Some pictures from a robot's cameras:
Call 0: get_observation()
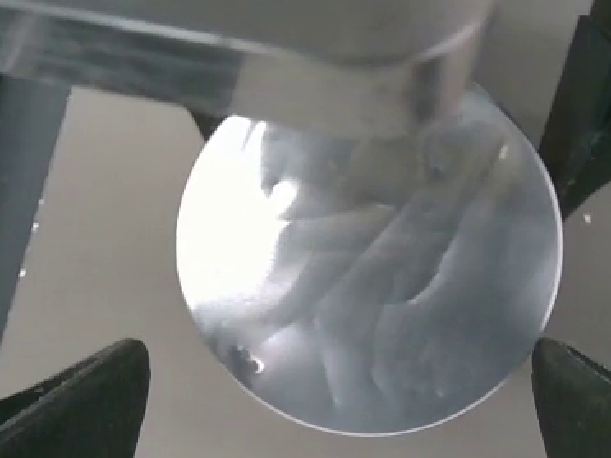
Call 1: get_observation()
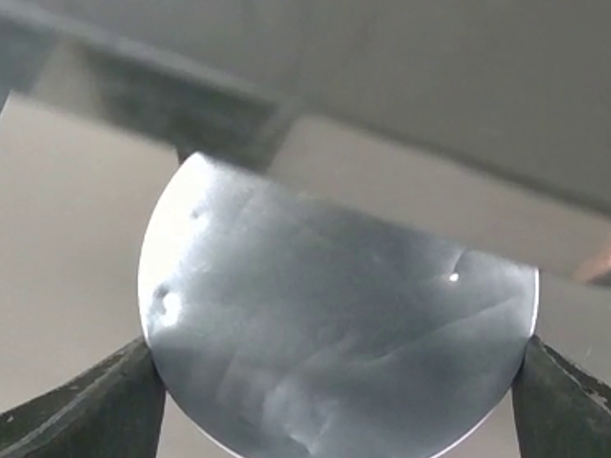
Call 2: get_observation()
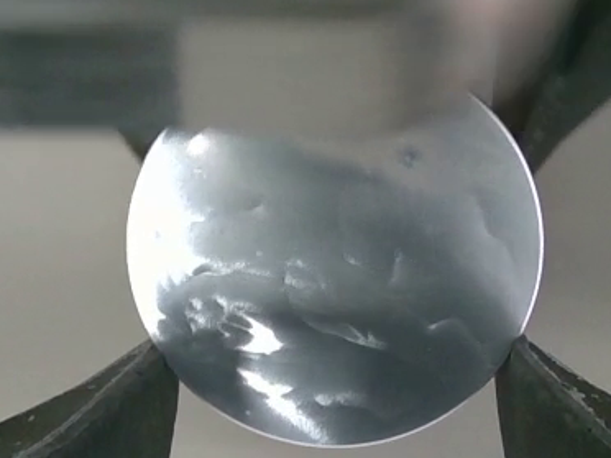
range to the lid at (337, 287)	0.128m
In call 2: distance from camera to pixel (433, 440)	0.248m
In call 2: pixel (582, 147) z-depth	0.223m
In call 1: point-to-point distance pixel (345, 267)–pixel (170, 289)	0.037m
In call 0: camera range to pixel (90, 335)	0.262m
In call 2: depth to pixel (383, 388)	0.132m
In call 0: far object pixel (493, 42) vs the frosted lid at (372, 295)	pixel (493, 42)
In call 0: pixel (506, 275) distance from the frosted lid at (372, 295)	0.030m
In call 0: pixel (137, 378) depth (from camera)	0.145m
